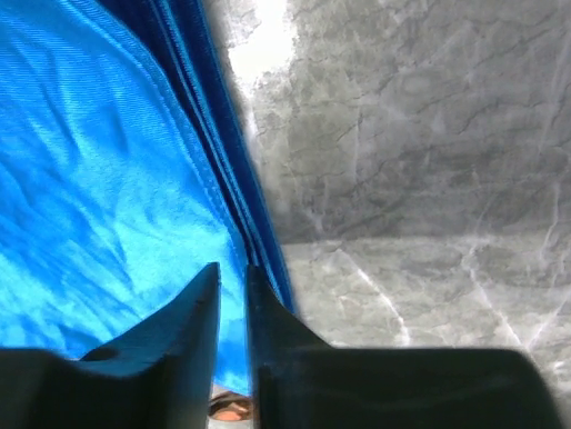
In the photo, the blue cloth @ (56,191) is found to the left of the gripper.
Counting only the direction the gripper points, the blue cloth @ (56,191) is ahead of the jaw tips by 39 millimeters.
